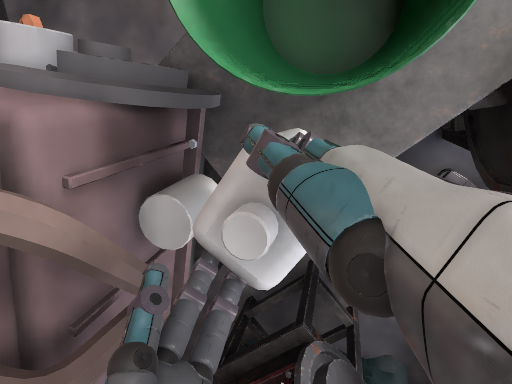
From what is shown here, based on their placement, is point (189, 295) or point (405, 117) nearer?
point (189, 295)

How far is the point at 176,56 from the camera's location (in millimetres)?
585

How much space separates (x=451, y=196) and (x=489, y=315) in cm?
3.1

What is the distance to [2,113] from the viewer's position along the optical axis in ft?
0.945

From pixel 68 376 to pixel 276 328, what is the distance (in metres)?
1.395

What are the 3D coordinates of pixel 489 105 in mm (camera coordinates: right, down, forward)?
(446, -165, 612)

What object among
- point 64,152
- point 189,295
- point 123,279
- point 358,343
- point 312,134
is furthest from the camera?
point 358,343

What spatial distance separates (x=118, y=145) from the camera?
0.409m

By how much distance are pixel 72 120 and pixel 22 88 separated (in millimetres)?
101

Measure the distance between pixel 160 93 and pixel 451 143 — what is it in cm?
112.5

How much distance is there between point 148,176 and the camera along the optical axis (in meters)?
0.496

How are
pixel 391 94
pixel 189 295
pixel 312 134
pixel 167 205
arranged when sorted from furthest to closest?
1. pixel 391 94
2. pixel 167 205
3. pixel 189 295
4. pixel 312 134

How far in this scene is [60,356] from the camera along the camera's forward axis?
395mm

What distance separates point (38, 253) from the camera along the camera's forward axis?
0.850ft

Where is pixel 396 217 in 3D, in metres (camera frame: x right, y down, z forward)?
(0.039, 0.007, 0.089)

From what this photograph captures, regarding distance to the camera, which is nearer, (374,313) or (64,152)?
(374,313)

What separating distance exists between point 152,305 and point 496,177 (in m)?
0.744

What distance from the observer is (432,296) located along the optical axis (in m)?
0.070

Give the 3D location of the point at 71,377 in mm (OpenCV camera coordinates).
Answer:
(-189, 190, 327)

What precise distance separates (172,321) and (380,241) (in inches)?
8.09

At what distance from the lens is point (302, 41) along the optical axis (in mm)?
522

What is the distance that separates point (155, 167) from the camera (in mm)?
510

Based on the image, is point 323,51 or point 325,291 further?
point 325,291
